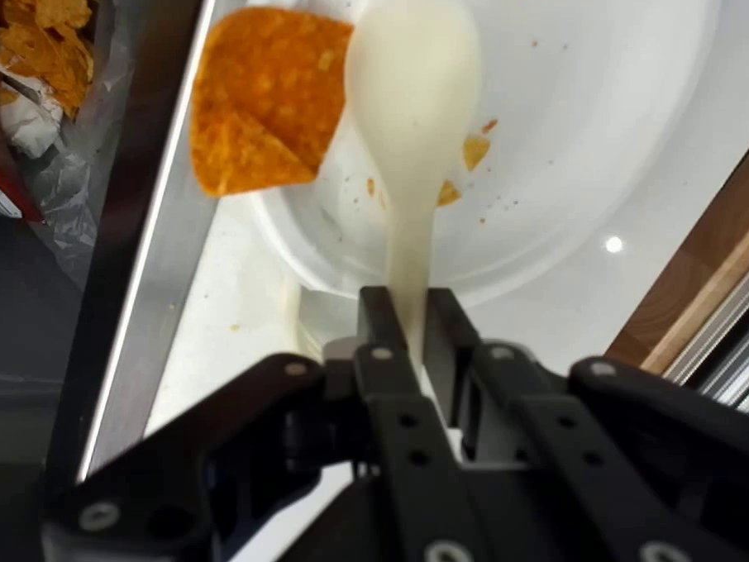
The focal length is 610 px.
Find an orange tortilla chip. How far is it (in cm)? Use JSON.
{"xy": [269, 77], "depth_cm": 15.6}
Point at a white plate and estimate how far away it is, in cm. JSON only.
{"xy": [596, 44], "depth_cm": 18.6}
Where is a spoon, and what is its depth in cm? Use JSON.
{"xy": [412, 63], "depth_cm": 16.4}
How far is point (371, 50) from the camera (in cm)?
16.3
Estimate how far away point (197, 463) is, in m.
0.093
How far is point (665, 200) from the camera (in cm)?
23.7
